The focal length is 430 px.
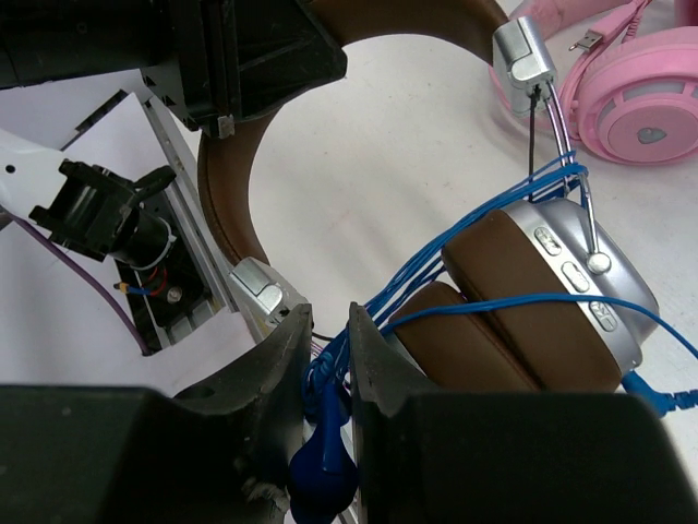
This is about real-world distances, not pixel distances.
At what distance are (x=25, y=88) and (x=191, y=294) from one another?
0.413 m

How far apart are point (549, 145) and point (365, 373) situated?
0.364 meters

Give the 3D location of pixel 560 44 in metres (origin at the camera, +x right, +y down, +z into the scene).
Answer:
(0.205, -0.218, 0.411)

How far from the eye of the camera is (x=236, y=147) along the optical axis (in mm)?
196

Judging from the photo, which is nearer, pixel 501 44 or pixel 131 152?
pixel 501 44

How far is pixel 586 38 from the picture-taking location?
31.2 centimetres

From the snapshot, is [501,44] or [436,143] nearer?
[501,44]

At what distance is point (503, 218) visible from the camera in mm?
142

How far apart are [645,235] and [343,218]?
0.850ft

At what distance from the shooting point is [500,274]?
0.450 feet

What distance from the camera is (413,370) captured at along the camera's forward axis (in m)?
0.092

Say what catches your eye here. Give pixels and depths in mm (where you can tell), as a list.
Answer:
- silver-grey ear cup (589, 273): 133 mm
- blue plug (321, 463)
- blue cord (471, 217)

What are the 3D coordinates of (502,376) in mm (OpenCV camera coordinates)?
(47, 33, 132)

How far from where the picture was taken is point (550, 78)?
6.22 inches

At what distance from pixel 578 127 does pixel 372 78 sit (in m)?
0.243

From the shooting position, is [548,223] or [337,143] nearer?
[548,223]

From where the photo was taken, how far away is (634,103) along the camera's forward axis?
283 mm

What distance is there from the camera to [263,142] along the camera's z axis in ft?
1.676
